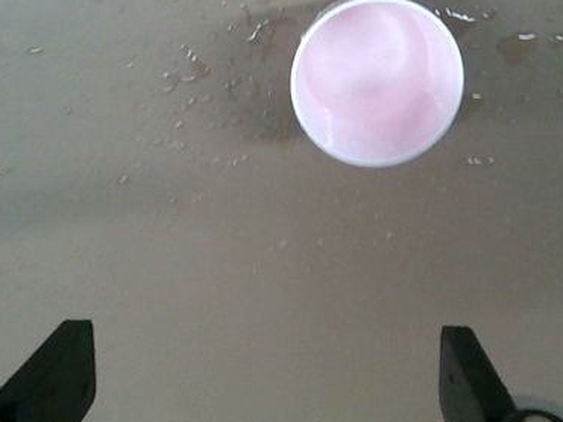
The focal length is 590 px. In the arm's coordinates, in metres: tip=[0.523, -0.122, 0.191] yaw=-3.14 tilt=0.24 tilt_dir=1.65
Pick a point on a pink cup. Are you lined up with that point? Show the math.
Pink cup: at (377, 76)
Where the gripper would land: (280, 130)
Error right in the picture ≈ 0.054 m
Error up in the picture ≈ 0.038 m
Picture right, in the arm's axes = (cos(yaw), sin(yaw)) = (cos(-3.14), sin(-3.14)) = (-1.000, -0.002)
Picture up, in the arm's axes = (-sin(yaw), cos(yaw)) = (0.002, -1.000)
Move = error right · picture right + error up · picture up = 0.054 · (-1.000, -0.002) + 0.038 · (0.002, -1.000) = (-0.054, -0.038) m
Target = tip + move = (0.523, -0.122) + (-0.054, -0.038) = (0.469, -0.160) m
Length of the move = √((-0.054)² + (-0.038)²) = 0.066 m
Lined up (within 0.02 m)? 0.066 ≥ 0.02, so no
